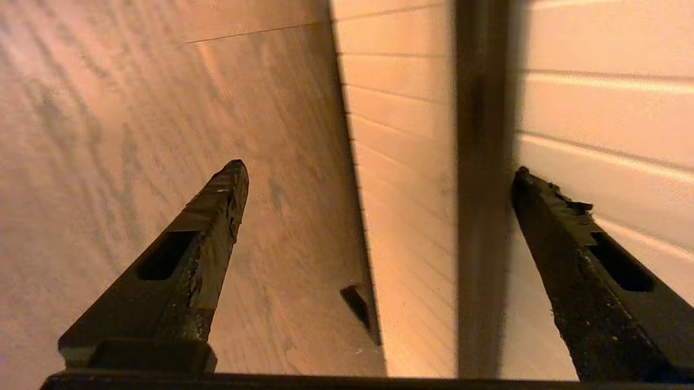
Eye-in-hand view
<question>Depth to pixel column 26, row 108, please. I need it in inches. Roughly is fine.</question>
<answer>~11 in</answer>
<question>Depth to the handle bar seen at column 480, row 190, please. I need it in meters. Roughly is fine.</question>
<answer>~0.14 m</answer>
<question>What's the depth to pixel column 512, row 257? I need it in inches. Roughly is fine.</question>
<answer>~6 in</answer>
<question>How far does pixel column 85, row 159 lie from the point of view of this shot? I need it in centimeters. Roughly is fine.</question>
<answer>~30 cm</answer>
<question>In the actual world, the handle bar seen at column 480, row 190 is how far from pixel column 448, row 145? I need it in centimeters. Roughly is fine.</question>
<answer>~4 cm</answer>
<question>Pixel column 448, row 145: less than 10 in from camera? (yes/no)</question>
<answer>yes</answer>
